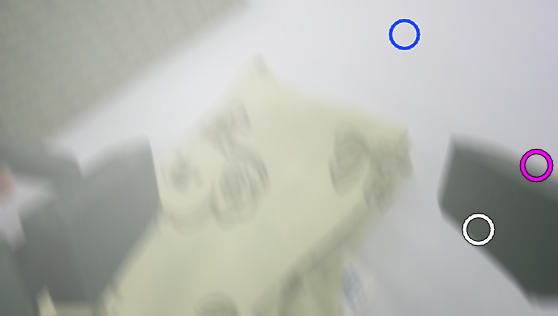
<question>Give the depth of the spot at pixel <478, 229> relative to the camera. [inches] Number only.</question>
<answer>3.1</answer>
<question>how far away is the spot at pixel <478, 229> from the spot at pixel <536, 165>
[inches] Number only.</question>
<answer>5.1</answer>
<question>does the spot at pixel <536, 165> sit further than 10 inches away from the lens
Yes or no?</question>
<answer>No</answer>
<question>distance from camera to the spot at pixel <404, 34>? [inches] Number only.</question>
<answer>10.4</answer>
